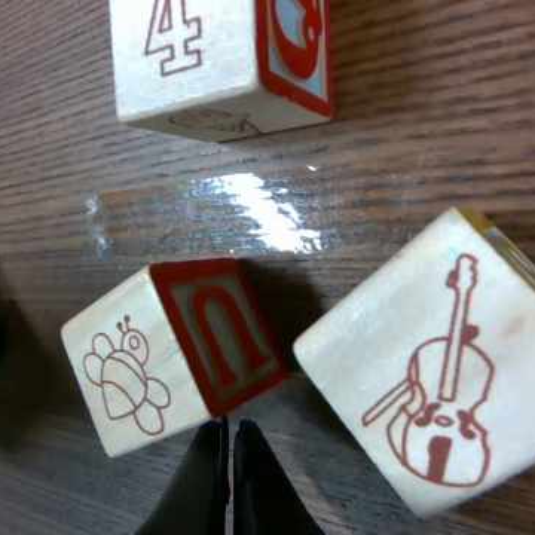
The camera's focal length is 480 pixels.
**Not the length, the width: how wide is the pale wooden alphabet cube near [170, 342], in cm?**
About 2.8 centimetres

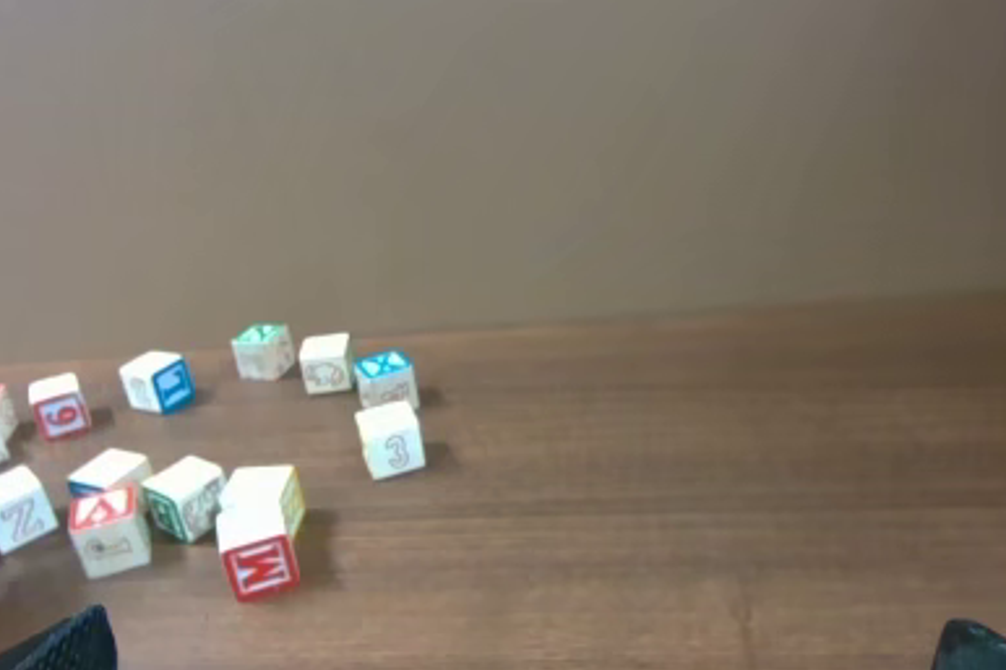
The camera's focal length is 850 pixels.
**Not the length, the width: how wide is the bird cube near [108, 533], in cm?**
About 3.3 centimetres

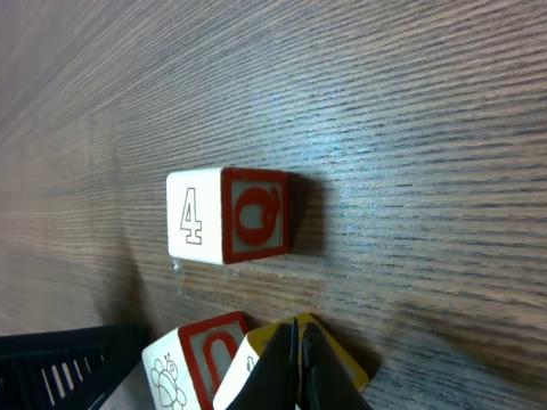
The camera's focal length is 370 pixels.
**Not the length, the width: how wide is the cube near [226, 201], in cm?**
About 2.9 centimetres

